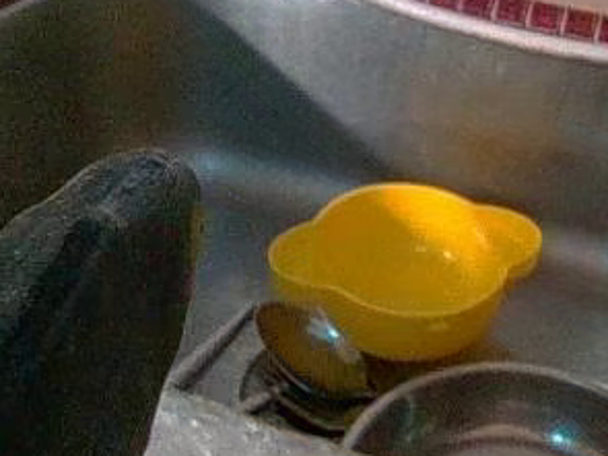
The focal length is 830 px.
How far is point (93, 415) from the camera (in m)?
0.071
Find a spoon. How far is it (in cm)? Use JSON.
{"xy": [299, 351], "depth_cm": 41.6}
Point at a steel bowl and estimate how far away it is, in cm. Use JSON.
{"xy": [547, 442], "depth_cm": 39.0}
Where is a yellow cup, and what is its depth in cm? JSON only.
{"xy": [394, 261], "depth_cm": 44.2}
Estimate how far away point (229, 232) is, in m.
0.500
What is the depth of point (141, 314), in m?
0.081
